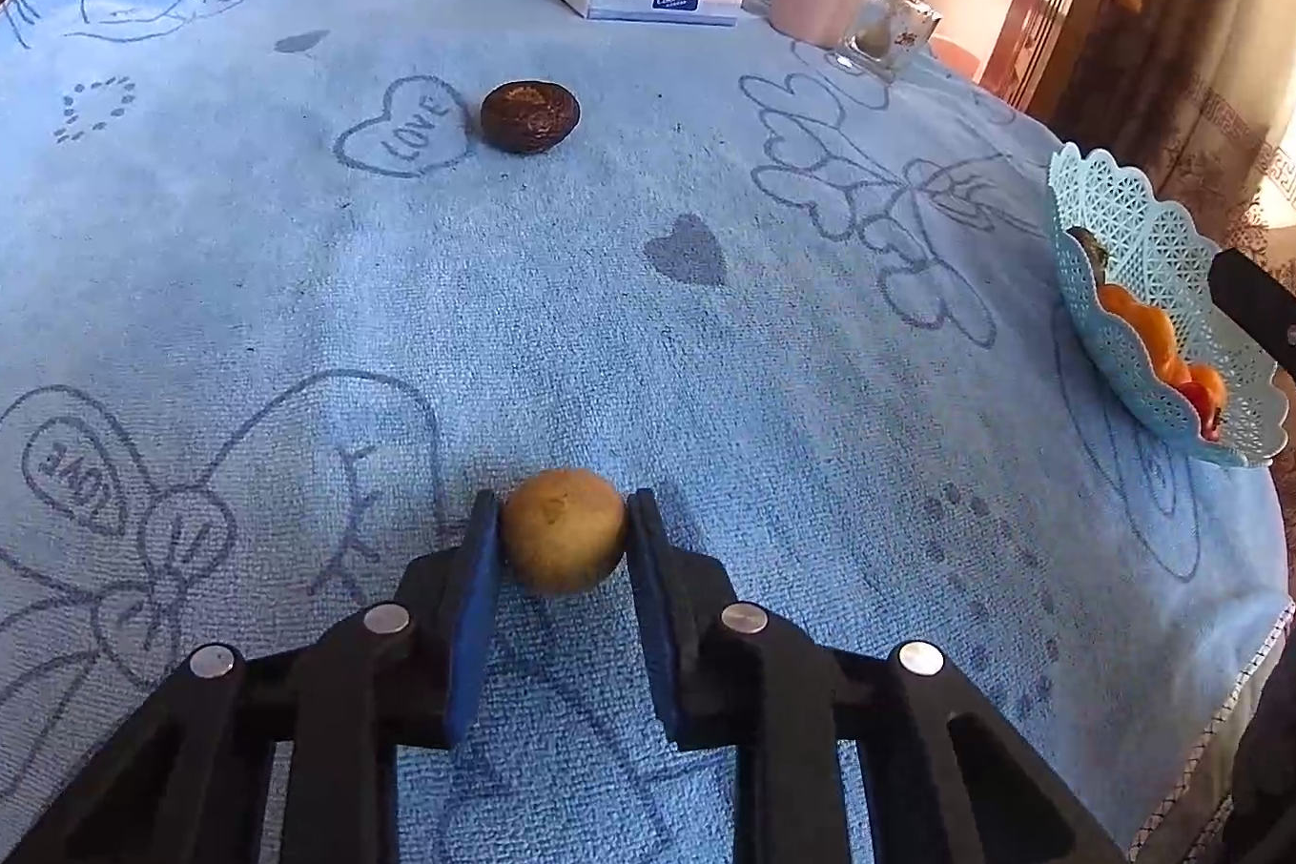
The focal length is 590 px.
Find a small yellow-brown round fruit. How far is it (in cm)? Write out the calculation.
Position in the image: (562, 522)
Opposite edges: (563, 469), (563, 593)
Span in pixels = 593 - 469 = 124 px
True span ≈ 2.5 cm
Distance = focal length × true span / span in pixels = 590 × 2.5 / 124 = 11.9 cm
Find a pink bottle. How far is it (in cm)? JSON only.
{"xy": [816, 1], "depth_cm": 35.9}
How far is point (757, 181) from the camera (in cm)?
23.6
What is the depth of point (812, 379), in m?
0.171
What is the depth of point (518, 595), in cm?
11.9
